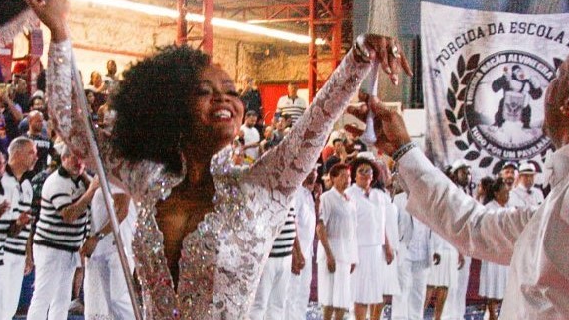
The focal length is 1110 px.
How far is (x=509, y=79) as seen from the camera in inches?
525

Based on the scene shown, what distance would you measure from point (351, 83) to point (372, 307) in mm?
10114

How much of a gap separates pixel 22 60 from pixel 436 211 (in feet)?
63.1

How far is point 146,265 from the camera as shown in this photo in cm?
357

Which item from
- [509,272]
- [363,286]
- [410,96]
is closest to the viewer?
[509,272]

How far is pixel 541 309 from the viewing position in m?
2.57

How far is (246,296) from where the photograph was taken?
3571 mm

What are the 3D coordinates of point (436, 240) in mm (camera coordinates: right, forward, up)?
(1882, 13742, -990)

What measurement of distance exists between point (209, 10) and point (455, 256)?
10.1m

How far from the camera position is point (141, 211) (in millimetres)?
3642

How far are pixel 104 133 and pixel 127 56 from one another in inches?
1030

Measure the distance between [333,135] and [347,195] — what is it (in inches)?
227

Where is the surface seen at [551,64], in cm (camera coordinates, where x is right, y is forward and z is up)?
(321, 1331, 115)

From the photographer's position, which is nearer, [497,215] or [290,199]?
[497,215]

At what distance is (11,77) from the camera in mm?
17831

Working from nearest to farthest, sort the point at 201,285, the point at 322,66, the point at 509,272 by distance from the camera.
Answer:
1. the point at 509,272
2. the point at 201,285
3. the point at 322,66

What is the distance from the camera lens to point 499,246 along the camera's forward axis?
9.85 ft

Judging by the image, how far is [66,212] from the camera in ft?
32.9

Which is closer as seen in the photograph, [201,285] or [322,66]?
[201,285]

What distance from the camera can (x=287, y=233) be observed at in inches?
425

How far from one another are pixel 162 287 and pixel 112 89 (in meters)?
0.82

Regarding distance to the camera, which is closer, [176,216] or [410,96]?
[176,216]

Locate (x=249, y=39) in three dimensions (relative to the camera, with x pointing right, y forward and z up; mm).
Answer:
(-1081, 34330, 3750)
